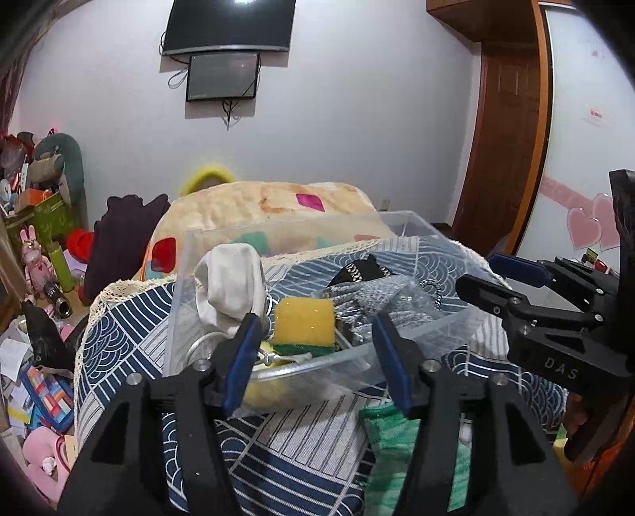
Query: Which one is closer up, the surface at (246,180) or the surface at (224,436)?
(A) the surface at (224,436)
(B) the surface at (246,180)
Result: (A) the surface at (224,436)
Query: Which one is closer up, the surface at (295,446) or the surface at (389,82)?
(A) the surface at (295,446)
(B) the surface at (389,82)
Result: (A) the surface at (295,446)
Query: Which one is closer up, the surface at (129,187) or the surface at (490,215)?
(A) the surface at (490,215)
(B) the surface at (129,187)
Result: (B) the surface at (129,187)
Query: Distance of the surface at (442,332) from the lens?
(A) 0.270 meters
(B) 0.488 meters
(C) 0.149 meters
(D) 0.881 meters
Result: (C) 0.149 meters
Query: Taking depth into account, what's the distance between the surface at (442,332) and the surface at (129,187)?
(A) 1.178 meters
(B) 2.333 meters
(C) 1.658 meters
Result: (C) 1.658 meters
